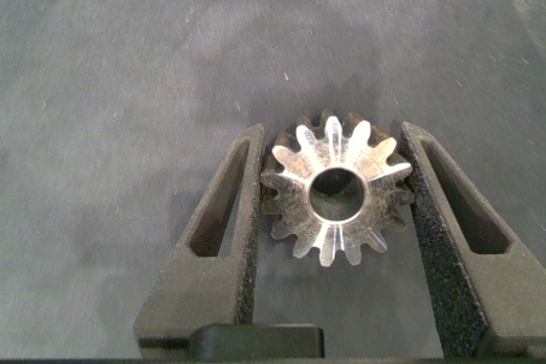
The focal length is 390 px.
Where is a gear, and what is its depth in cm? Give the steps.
Position in the image: (357, 195)
Edges: (271, 188), (405, 188)
Size in pixels = 405 - 271 = 134 px
Physical size ~ 3.6 cm
Depth = focal length * physical size / size in pixels = 390 * 3.6 / 134 = 10.5 cm
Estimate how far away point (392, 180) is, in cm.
10.5
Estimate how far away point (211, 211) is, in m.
0.087
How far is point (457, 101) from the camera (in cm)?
12.9
